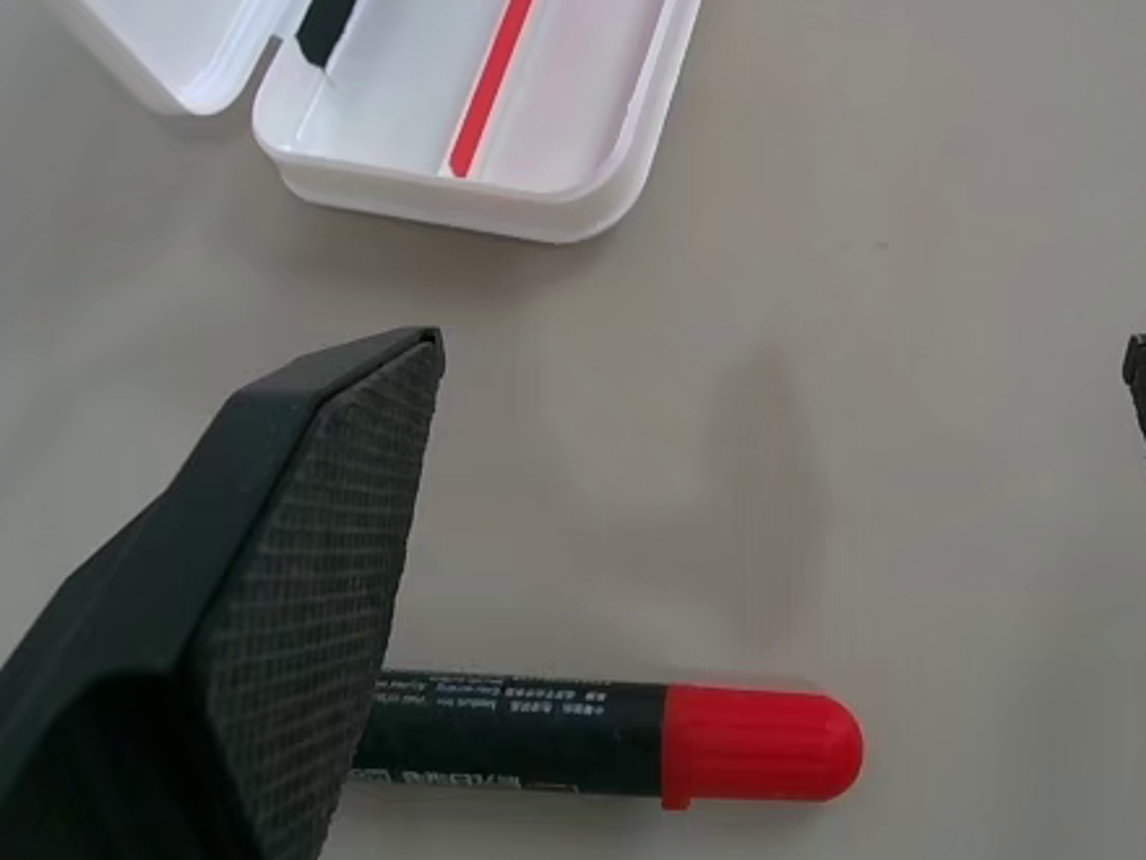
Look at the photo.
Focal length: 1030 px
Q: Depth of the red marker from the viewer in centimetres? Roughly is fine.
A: about 17 centimeters
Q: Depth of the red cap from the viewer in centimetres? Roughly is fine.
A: about 17 centimeters
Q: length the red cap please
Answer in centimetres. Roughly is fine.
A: about 3 centimeters
